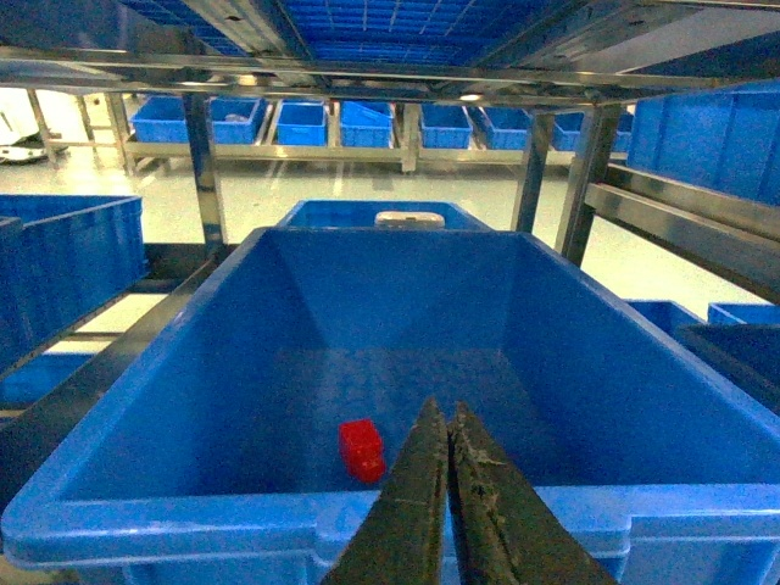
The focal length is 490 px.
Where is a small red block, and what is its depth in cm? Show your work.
Pixel: (358, 435)
Edge pixels: (357, 420), (366, 481)
Apparent size = √((366 - 357)² + (481 - 420)²) = 62 px
True size ≈ 5.7 cm
Distance from the camera = focal length × true size / apparent size = 490 × 5.7 / 62 = 45.0 cm
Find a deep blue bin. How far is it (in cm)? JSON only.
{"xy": [71, 250], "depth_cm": 74.8}
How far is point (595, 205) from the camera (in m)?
0.932
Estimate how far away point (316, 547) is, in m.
0.179
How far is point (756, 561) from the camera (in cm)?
21.2
